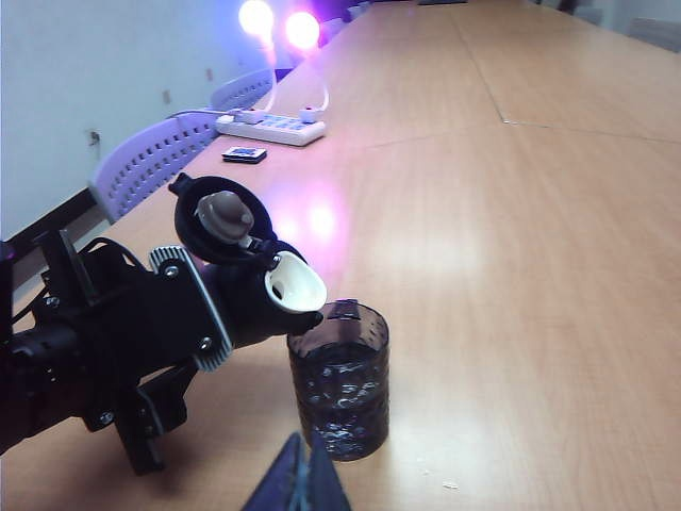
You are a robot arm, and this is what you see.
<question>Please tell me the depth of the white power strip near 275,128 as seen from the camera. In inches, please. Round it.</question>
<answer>44</answer>
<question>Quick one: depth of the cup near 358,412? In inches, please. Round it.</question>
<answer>14</answer>
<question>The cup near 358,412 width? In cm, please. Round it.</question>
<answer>7</answer>
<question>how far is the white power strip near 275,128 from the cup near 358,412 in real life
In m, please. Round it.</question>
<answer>0.89</answer>
